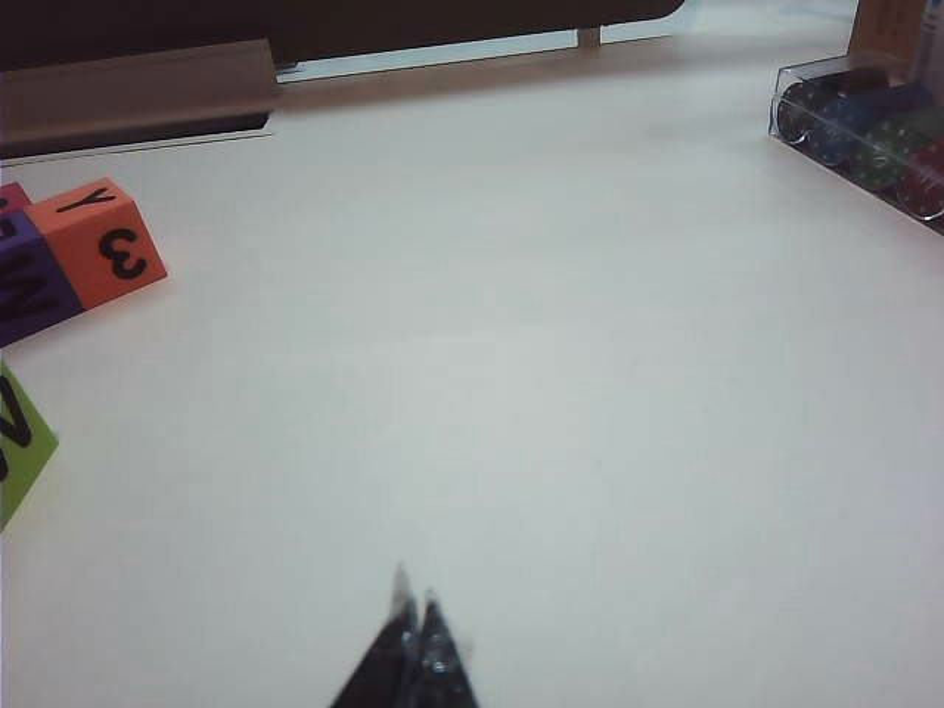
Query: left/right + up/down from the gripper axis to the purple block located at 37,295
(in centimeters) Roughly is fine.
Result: 24 cm to the left, 8 cm down.
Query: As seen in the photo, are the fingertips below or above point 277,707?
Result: Above.
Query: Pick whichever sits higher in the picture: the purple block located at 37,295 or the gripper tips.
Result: The purple block located at 37,295.
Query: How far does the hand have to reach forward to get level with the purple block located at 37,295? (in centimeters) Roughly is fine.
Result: About 26 cm.
